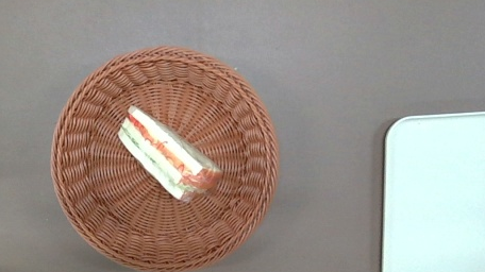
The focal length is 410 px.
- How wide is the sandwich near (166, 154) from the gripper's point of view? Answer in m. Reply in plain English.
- The sandwich near (166, 154) is approximately 0.054 m in width.
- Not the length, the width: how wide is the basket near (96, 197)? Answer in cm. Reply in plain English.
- Edge to edge, the basket near (96, 197) spans 29.2 cm.
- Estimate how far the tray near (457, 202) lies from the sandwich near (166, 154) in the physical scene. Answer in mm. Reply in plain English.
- The estimated distance from the tray near (457, 202) to the sandwich near (166, 154) is 444 mm.
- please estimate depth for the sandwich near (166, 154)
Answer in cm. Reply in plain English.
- Along the camera's viewing axis, the sandwich near (166, 154) is 48.3 cm out.
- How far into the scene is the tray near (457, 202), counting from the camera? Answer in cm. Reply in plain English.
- From the lens, the tray near (457, 202) is about 60.4 cm away.
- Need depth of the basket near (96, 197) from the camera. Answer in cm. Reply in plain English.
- The basket near (96, 197) lies at roughly 58.2 cm from the camera.
